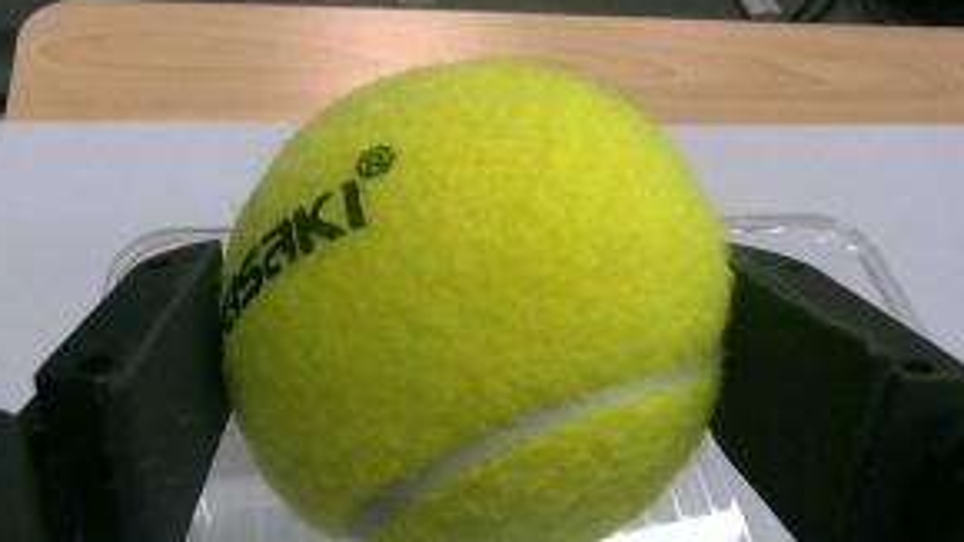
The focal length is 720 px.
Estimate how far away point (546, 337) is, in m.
0.063
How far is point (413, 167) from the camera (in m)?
0.066
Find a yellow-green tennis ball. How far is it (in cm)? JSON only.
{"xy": [480, 277], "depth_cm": 6.3}
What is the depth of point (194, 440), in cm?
8.8
